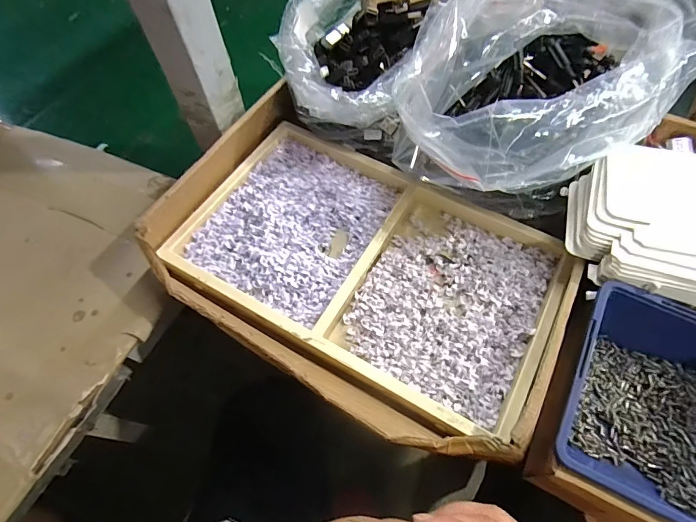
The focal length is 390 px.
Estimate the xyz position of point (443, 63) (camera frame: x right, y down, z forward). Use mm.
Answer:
(80, -163, 326)

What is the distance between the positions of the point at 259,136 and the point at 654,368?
416mm

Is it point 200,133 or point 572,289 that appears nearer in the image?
point 572,289

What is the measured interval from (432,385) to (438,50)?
0.900 ft

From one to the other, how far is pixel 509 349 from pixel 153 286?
322 millimetres

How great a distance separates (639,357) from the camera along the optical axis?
299mm

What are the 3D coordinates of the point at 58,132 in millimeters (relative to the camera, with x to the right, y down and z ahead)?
(-342, -151, 485)

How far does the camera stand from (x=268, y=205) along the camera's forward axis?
365 millimetres

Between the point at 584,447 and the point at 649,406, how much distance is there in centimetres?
6.8

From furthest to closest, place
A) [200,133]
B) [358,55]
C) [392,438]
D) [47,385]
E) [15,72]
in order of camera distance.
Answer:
[15,72]
[358,55]
[200,133]
[47,385]
[392,438]

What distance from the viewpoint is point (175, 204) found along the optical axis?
0.350 meters

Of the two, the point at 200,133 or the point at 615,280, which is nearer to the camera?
the point at 615,280

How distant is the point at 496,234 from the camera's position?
1.217ft

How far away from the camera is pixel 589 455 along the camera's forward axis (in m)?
0.265

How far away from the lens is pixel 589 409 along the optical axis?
28.5cm

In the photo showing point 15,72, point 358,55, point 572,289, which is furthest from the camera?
point 15,72

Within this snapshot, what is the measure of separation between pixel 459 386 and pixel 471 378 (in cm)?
1.2

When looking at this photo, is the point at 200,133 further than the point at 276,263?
Yes

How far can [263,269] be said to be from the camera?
0.337 meters

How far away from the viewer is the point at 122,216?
16.21 inches

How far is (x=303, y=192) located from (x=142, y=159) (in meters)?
0.210

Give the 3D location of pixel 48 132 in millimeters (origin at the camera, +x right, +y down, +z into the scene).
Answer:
(-350, -149, 480)

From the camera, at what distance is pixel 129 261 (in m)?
0.386
